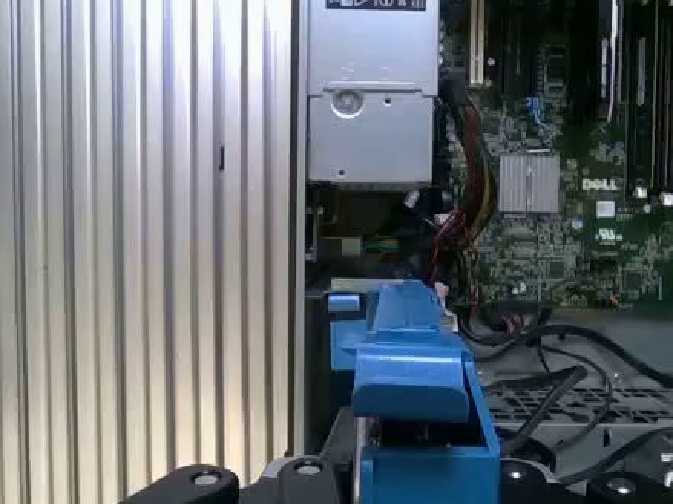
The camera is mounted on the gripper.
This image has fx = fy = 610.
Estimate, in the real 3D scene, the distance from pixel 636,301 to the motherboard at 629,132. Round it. My estimate is 0.13 m.
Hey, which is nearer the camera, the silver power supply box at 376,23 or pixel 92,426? I'd say the silver power supply box at 376,23.
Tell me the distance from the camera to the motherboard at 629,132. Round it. The motherboard at 629,132 sits about 0.44 m away.
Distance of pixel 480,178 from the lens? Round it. Maybe 0.38 m.
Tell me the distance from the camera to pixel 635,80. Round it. The depth is 0.43 m.
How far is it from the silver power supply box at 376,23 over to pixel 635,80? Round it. I get 0.23 m.
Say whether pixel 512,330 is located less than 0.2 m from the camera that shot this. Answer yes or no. No.
